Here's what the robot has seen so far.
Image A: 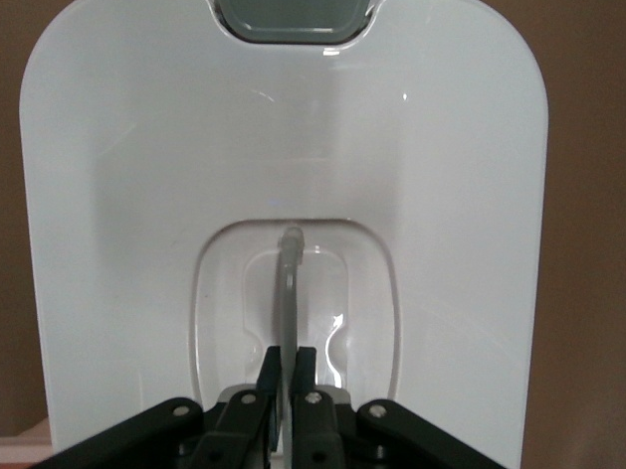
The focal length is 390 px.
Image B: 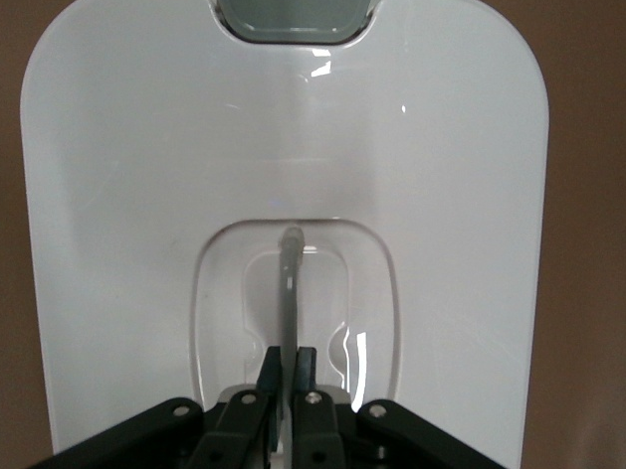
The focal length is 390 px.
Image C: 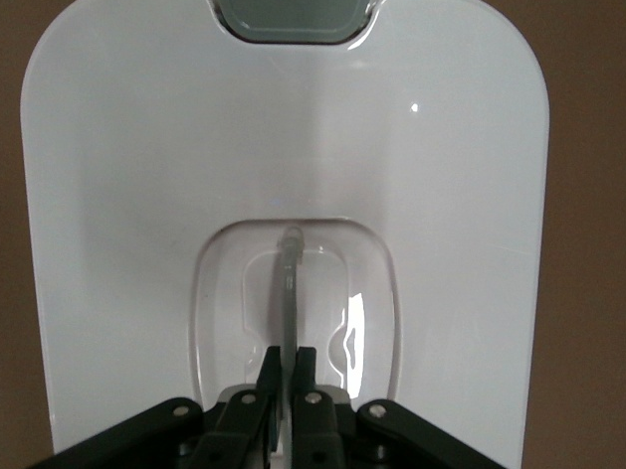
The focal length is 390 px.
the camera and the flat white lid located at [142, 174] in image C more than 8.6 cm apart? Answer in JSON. {"value": true}
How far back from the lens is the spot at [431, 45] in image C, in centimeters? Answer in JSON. {"value_cm": 17.6}
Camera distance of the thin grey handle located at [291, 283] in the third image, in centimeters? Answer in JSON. {"value_cm": 17.7}
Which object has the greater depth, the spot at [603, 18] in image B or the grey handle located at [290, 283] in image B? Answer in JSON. {"value": "spot at [603, 18] in image B"}
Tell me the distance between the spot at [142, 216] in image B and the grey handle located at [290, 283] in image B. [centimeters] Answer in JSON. {"value_cm": 7.1}
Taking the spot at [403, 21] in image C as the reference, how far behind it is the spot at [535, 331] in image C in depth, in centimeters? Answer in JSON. {"value_cm": 3.9}
